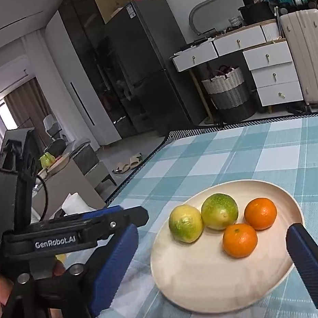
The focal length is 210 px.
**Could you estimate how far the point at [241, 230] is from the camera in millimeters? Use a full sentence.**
The range from the camera to the point at [241, 230] is 203 mm.

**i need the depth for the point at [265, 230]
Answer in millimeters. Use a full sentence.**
The estimated depth of the point at [265, 230] from the camera is 217 mm.

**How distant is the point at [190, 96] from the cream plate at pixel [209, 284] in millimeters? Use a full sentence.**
The distance from the cream plate at pixel [209, 284] to the point at [190, 96] is 1916 mm.

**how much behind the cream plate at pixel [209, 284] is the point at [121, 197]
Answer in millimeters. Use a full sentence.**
Along the optical axis, the point at [121, 197] is offset behind the cream plate at pixel [209, 284] by 316 mm.

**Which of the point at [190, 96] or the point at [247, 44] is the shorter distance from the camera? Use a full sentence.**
For the point at [190, 96] versus the point at [247, 44], closer to the camera is the point at [247, 44].

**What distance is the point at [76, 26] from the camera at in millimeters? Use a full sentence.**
The point at [76, 26] is at a depth of 2178 mm.

